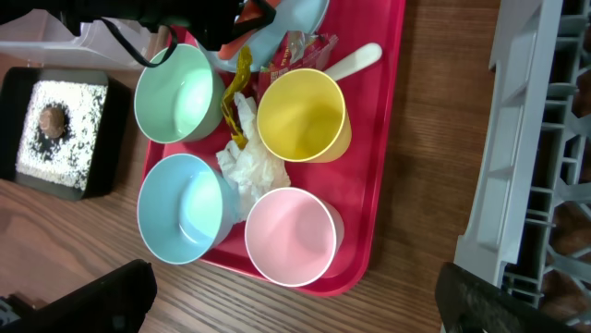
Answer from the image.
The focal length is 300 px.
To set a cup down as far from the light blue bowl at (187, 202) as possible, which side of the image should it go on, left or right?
right
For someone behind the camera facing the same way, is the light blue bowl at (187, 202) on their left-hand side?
yes
